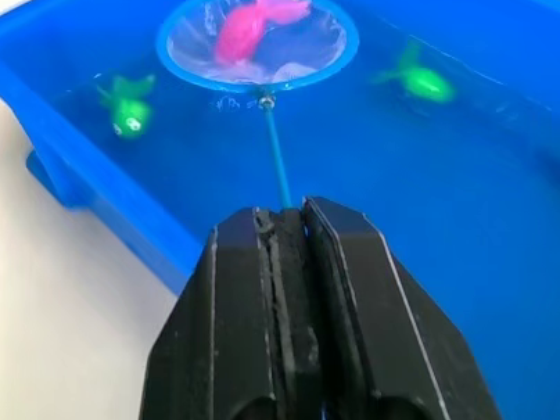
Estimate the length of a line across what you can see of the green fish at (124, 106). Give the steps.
Real size ≈ 2.3 cm
Opposite edges: (104, 106), (150, 106)
Size in pixels = 150 − 104 = 46 px
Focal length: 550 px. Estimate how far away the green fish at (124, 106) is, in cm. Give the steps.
Depth = focal length × real size ÷ size in pixels = 550 × 2.3 ÷ 46 = 27.5 cm
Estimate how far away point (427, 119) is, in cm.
26.0
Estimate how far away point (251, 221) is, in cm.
8.0
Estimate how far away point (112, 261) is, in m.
0.240
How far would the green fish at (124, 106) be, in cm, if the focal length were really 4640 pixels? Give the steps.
Depth = focal length × real size ÷ size in pixels = 4640 × 2.3 ÷ 46 = 232.0 cm
